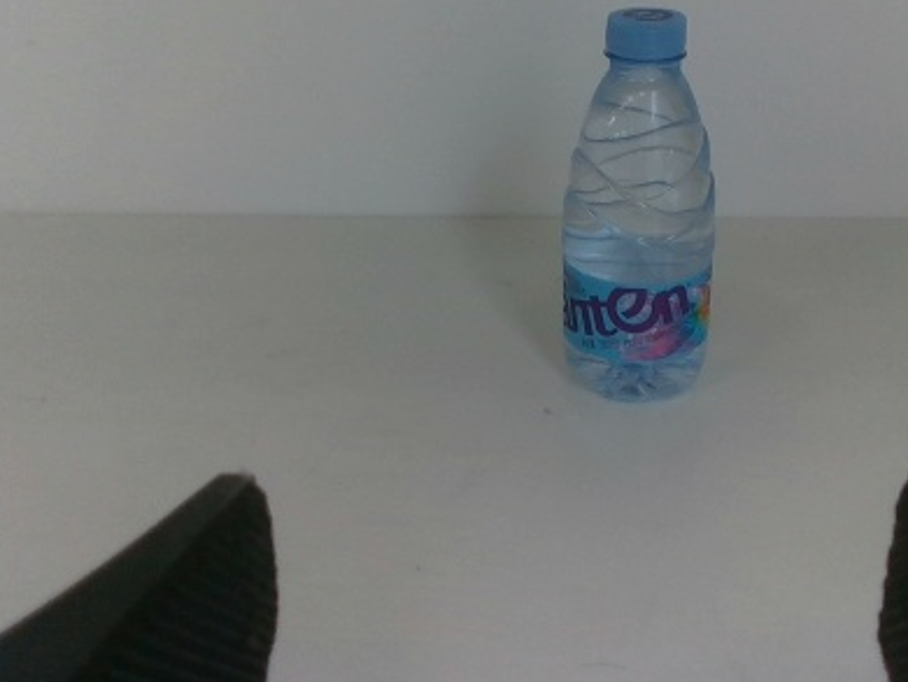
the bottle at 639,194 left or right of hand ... Right.
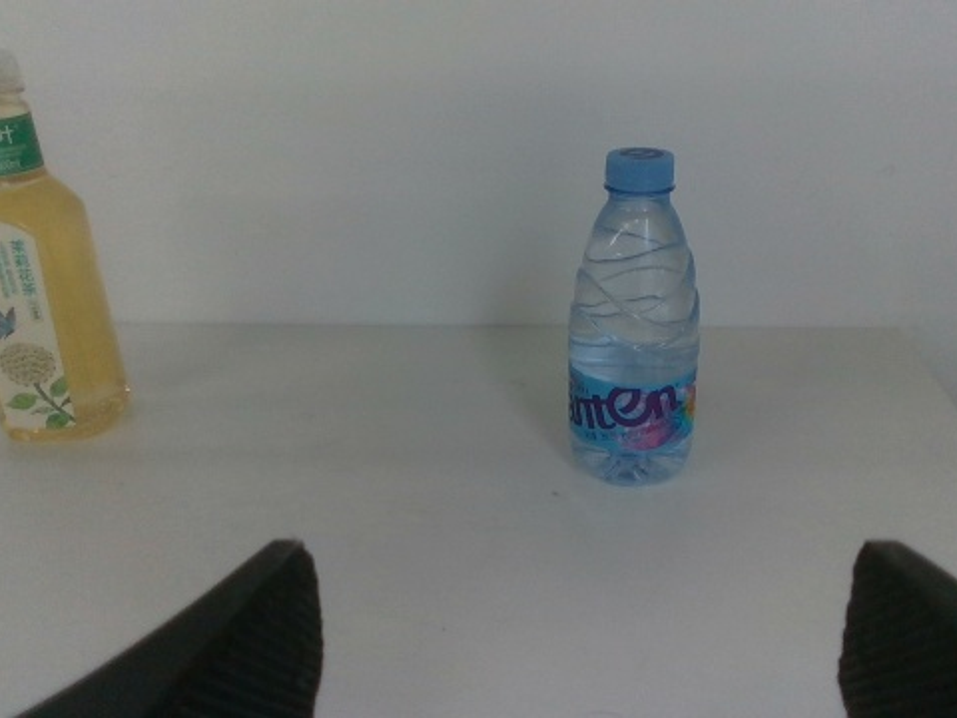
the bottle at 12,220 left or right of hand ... Left.
